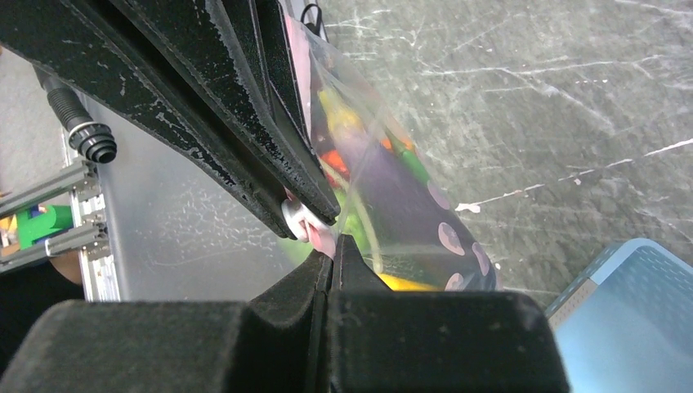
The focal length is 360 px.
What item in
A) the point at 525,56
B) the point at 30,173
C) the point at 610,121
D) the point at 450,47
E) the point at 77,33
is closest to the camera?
the point at 77,33

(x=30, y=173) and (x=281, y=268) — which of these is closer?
(x=281, y=268)

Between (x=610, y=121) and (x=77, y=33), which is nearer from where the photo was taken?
(x=77, y=33)

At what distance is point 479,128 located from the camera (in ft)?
1.56

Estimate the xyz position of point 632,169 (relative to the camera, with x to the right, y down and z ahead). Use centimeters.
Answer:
(33.4, -3.0, 41.9)

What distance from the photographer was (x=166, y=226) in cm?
62.0

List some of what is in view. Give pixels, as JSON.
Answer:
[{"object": "clear bag", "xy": [384, 188]}]

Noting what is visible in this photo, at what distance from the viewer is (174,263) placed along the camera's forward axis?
2.004ft

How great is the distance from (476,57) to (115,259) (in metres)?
0.71

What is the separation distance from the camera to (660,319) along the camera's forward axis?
39.8 cm

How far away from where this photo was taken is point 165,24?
0.07 m

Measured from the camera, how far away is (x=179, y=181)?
615 millimetres

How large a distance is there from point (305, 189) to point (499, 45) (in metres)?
0.47

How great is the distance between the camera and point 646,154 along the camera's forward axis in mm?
416

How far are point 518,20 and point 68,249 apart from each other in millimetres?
859

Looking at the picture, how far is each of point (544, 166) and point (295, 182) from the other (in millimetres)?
433

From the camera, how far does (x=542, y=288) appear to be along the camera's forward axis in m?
0.44

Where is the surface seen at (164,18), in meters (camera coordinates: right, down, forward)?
(-0.038, -0.035, 0.070)
